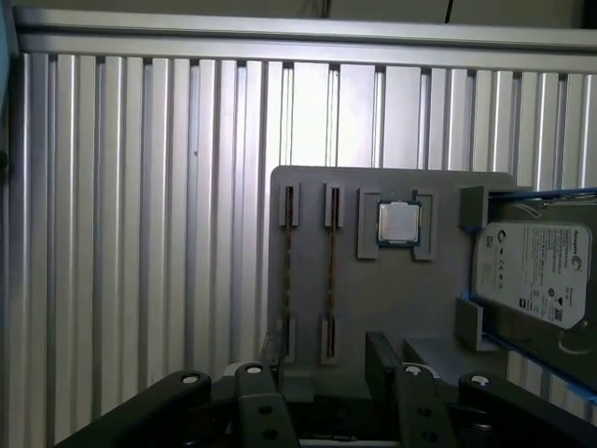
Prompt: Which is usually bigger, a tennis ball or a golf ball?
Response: A tennis ball

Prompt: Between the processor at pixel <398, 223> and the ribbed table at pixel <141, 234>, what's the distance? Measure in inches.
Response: 8.5

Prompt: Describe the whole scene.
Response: A grey plate with raised holders sits on a ribbed silver metal surface, with two thin upright boards and a processor chip held on it. To the right is a hard drive with a white label in a dark tray with blue edges. The black fingers of a gripper reach in from the bottom of the view.

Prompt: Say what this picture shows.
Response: A black gripper is above a grey fixture holding computer parts on a ribbed metal table.

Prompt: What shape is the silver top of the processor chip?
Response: Roughly square

